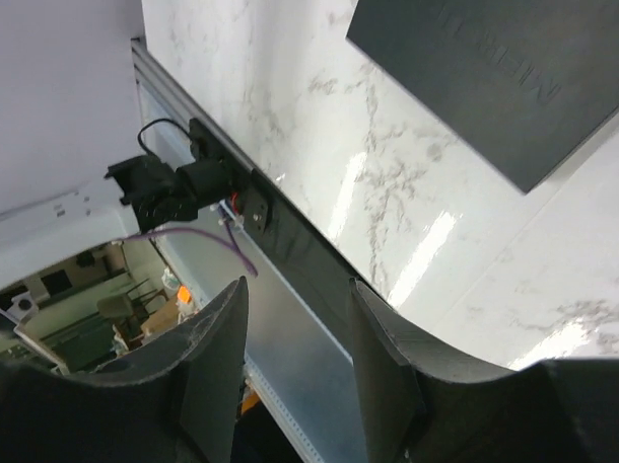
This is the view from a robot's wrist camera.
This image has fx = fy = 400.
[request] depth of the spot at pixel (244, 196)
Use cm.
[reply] 53.2 centimeters or so.
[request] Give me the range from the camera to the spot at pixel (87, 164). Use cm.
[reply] It's 75.7 centimeters away.
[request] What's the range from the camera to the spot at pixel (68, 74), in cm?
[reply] About 62.9 centimeters from the camera.
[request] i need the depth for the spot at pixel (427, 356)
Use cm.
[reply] 7.9 centimeters or so.
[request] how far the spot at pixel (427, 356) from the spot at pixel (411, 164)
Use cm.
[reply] Roughly 24.8 centimeters.
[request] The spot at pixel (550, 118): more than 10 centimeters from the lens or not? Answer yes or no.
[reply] yes
